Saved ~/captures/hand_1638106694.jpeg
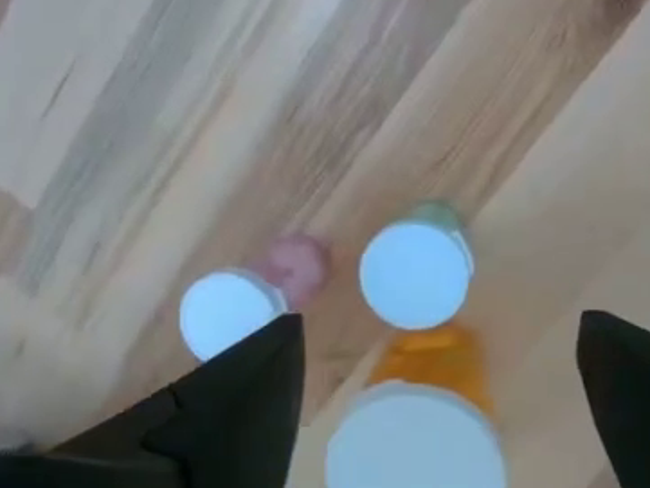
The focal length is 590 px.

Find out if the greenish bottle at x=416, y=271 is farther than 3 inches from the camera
Yes

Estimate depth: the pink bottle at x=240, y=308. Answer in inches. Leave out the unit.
5.9

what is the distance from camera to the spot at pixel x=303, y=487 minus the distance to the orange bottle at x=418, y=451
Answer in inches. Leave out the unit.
3.4

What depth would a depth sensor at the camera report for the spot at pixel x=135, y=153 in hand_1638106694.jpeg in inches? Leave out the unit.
8.5

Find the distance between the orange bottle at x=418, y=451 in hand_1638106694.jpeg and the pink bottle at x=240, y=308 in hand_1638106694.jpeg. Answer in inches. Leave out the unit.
2.2

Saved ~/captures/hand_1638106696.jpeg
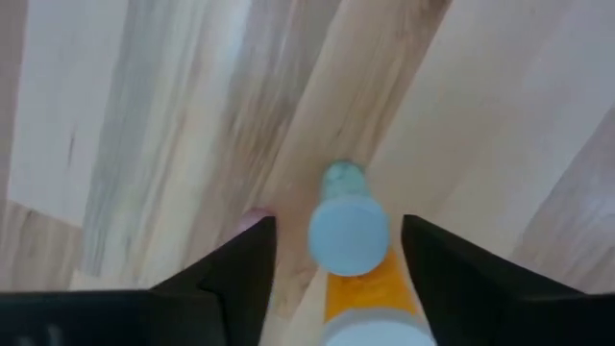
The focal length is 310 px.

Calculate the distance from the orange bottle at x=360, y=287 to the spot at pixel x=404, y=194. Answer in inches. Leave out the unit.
2.3

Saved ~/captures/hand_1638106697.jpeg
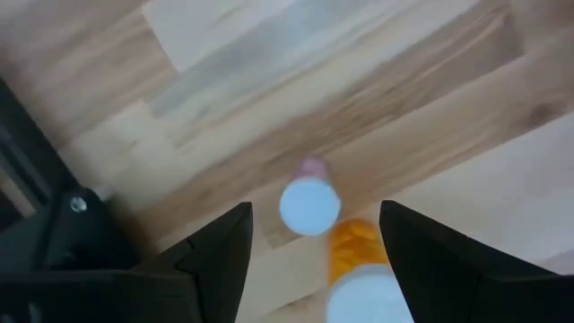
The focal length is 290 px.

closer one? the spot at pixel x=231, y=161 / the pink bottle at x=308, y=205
pink bottle at x=308, y=205

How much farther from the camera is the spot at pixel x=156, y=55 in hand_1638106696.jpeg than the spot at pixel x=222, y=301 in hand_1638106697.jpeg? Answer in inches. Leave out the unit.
2.7

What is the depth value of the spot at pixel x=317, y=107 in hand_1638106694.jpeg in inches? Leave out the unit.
7.7

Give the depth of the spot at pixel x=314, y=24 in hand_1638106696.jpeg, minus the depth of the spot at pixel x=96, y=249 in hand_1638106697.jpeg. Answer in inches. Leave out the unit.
-2.0

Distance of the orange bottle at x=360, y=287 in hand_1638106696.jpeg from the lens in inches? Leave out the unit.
4.6

